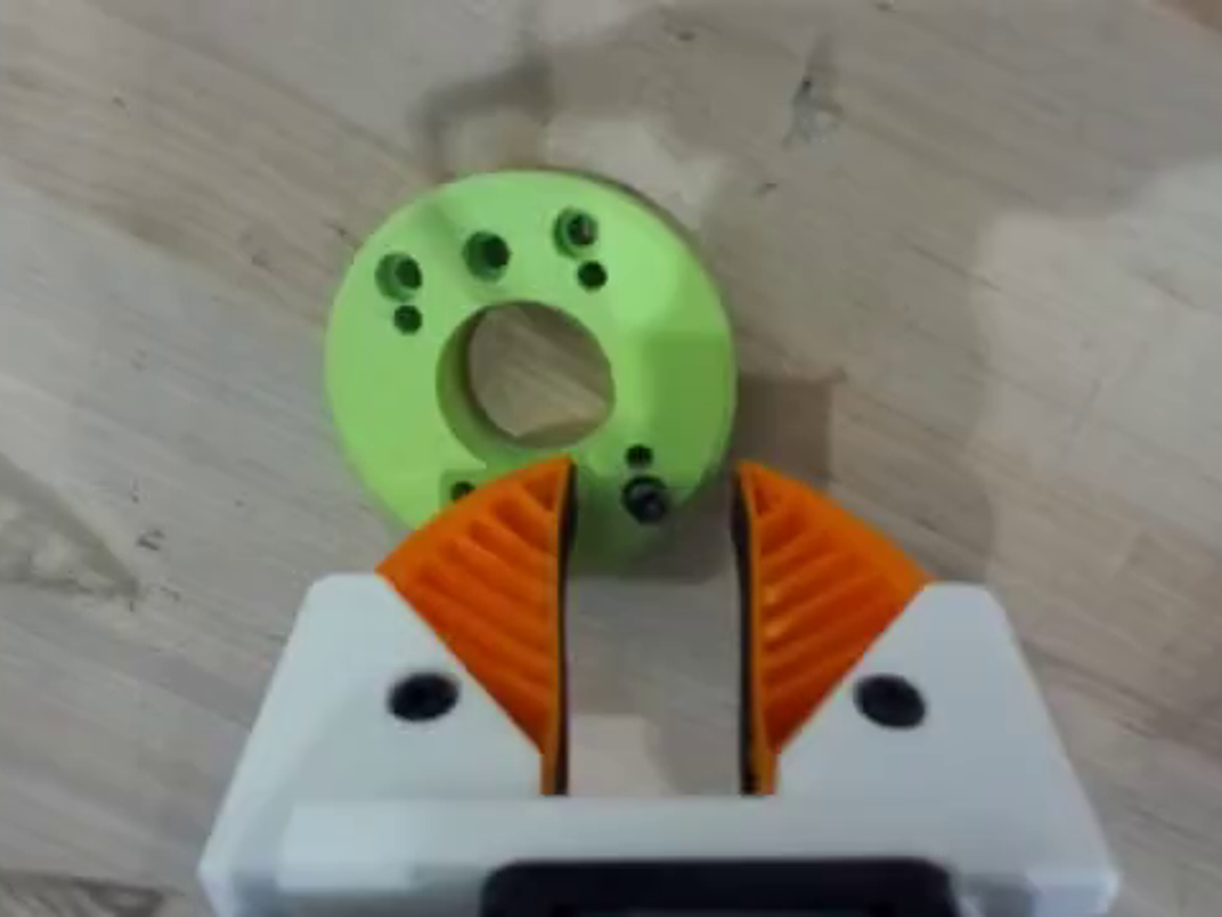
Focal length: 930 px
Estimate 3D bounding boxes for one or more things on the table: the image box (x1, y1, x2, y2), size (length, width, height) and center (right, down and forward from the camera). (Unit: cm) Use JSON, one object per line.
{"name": "green plastic ring", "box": [326, 171, 736, 565], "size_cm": [8.8, 8.0, 2.1], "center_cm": [-1.7, -2.2, 20.9]}

